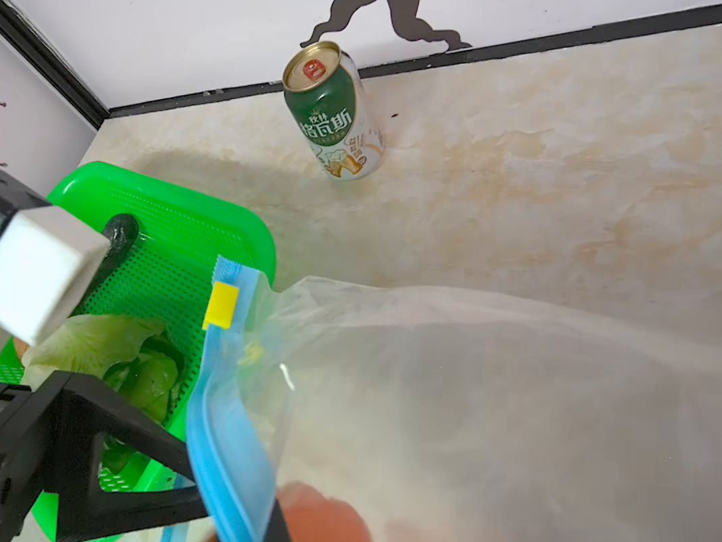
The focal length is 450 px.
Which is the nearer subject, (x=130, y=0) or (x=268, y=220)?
(x=268, y=220)

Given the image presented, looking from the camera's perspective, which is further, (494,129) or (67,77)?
(67,77)

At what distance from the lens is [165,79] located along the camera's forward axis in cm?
66.5

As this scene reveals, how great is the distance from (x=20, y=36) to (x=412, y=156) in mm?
654

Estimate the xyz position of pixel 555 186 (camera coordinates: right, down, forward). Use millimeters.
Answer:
(142, -62, 396)

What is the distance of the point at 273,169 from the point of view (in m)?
0.513

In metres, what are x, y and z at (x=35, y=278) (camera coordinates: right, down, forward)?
(-0.083, 0.002, 0.100)

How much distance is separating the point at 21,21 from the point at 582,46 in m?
0.763

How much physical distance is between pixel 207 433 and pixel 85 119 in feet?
2.847

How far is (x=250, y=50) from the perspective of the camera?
1.938 feet

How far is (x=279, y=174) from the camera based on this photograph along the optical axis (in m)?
0.505

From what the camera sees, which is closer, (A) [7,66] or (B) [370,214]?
(B) [370,214]

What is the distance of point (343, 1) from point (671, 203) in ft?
1.178

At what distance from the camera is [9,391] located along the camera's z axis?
15.3 centimetres

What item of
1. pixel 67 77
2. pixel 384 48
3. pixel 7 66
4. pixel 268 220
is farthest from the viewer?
pixel 67 77

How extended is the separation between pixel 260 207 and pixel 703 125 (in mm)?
362

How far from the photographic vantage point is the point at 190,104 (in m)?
0.663

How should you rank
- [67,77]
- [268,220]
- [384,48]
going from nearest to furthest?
[268,220]
[384,48]
[67,77]

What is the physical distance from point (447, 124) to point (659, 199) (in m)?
0.172

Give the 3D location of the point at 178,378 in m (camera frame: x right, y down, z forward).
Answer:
(-0.172, 0.094, 0.398)

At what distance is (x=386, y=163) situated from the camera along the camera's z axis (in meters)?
0.462

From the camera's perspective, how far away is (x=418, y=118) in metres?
0.476

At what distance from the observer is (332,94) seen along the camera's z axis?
1.240 feet
